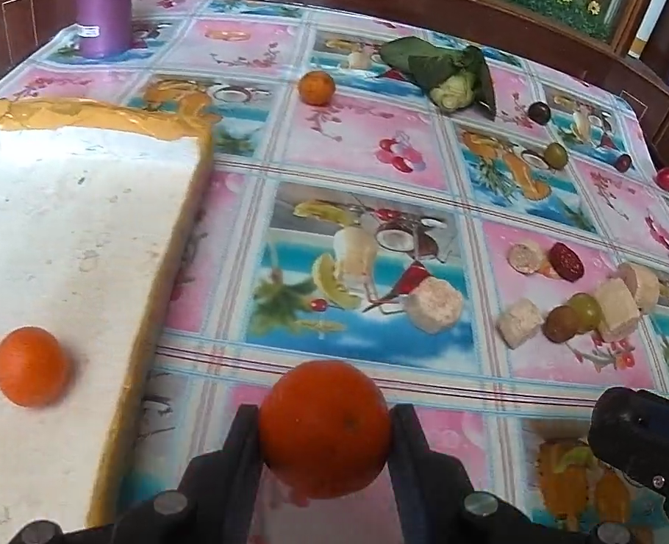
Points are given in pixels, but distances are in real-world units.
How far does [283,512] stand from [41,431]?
0.112 m

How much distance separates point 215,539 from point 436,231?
254 mm

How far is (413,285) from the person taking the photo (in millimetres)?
257

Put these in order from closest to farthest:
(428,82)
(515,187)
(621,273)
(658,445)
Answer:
(658,445), (621,273), (515,187), (428,82)

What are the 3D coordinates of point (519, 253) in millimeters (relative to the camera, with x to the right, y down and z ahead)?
(121, -13, 278)

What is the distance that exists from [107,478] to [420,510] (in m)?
0.113

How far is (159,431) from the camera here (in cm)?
17.4

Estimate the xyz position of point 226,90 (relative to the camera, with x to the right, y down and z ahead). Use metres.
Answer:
(-0.095, -0.164, 0.373)

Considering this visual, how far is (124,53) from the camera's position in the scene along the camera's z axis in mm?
410

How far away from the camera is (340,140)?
1.131 ft

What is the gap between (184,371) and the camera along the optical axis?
0.195m

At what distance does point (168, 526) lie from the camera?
64 mm

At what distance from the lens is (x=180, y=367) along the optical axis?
19.6cm

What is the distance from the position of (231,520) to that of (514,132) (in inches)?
17.93

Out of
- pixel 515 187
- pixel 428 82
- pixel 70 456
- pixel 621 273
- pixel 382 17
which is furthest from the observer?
pixel 382 17

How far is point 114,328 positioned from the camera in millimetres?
200

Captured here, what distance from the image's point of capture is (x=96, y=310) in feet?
0.671

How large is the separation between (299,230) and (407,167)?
4.53 inches

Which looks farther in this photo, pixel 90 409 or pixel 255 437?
pixel 90 409

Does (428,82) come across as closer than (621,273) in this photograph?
No

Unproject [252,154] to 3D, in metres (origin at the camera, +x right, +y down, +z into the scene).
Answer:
(-0.058, -0.084, 0.311)

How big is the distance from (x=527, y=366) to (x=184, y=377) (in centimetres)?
18.2
